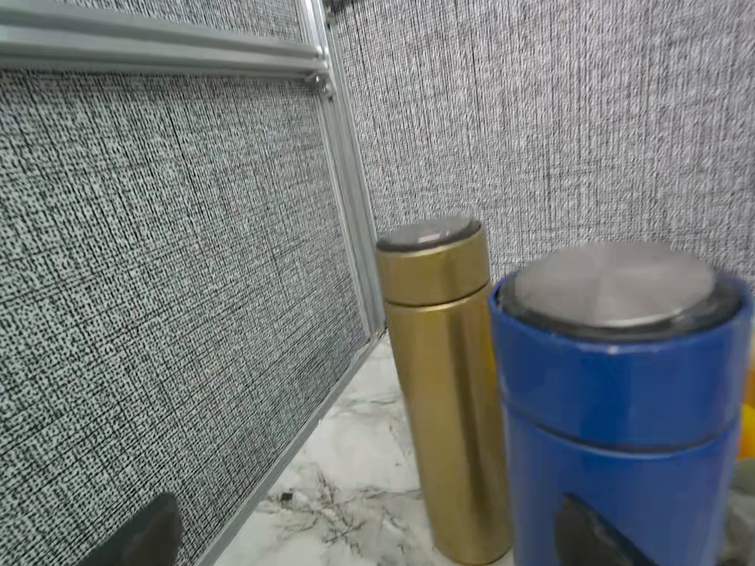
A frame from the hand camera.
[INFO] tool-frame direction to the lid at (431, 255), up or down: up
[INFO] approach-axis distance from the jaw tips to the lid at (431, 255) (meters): 0.111
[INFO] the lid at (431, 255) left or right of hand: right
